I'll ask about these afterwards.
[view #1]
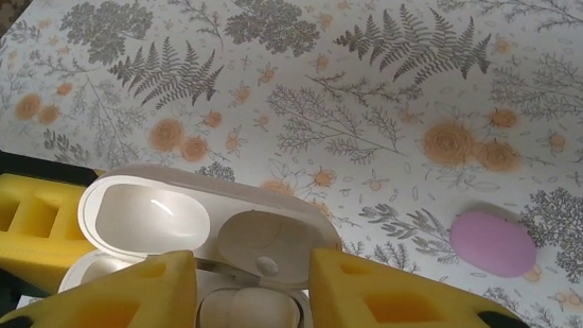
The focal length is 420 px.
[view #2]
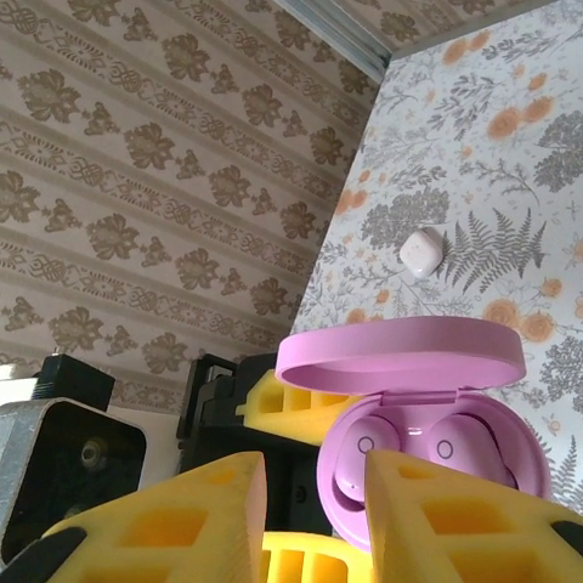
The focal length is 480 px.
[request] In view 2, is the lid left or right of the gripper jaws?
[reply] right
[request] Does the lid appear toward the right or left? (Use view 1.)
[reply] left
